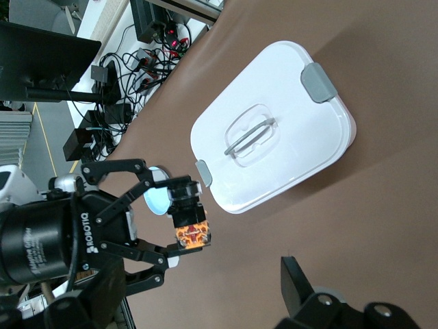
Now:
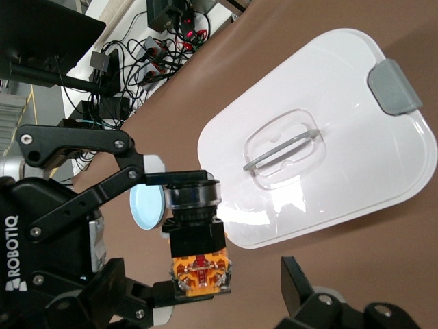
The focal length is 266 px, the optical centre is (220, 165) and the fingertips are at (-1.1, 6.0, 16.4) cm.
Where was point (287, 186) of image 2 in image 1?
[258, 162]
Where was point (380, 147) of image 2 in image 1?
[313, 126]
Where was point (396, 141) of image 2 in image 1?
[323, 122]
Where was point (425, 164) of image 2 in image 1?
[341, 135]
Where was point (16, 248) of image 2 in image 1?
[89, 230]
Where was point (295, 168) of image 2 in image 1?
[262, 149]
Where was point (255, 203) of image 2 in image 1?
[237, 178]
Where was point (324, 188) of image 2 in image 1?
[282, 161]
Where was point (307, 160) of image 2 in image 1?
[269, 142]
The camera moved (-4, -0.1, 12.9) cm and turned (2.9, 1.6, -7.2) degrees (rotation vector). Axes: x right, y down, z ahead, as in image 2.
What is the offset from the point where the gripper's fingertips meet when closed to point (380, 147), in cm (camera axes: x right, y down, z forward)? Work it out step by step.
Same point in image 1: (313, 126)
Lens distortion: small
Without the rotation = (313, 126) rotated by (-2.9, -1.6, 7.2) degrees = (308, 151)
Disparity in x = 308 - 380 = -72 px
Pixels from centre = 308 - 220 = 88 px
Depth = (focal length * move right - pixels from centre * move ahead) / disparity = (266 * (-4) - 88 * 12.9) / (-72) = (-1064 - 1135.2) / (-72) = -2199.2 / (-72) = 30.5 cm
Right of the camera: about 18.5 cm
Down from the camera: about -2.2 cm
Offset = (right, down, depth) - fingertips = (18.5, -2.2, 30.5) - (-1.1, 6.0, 16.4) = (19.6, -8.2, 14.1) cm
Is that point where the fingertips would close? no
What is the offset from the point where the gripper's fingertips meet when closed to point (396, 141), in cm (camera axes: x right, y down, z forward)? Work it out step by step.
Same point in image 1: (323, 122)
Lens distortion: small
Without the rotation = (323, 122) rotated by (-2.9, -1.6, 7.2) degrees = (318, 149)
Disparity in x = 318 - 396 = -78 px
Pixels from centre = 318 - 220 = 98 px
Depth = (focal length * move right - pixels from centre * move ahead) / disparity = (266 * (-4) - 98 * 12.9) / (-78) = (-1064 - 1264.2) / (-78) = -2328.2 / (-78) = 29.8 cm
Right of the camera: about 20.0 cm
Down from the camera: about -2.7 cm
Offset = (right, down, depth) - fingertips = (20.0, -2.7, 29.8) - (-1.1, 6.0, 16.4) = (21.1, -8.7, 13.4) cm
Is that point where the fingertips would close? no
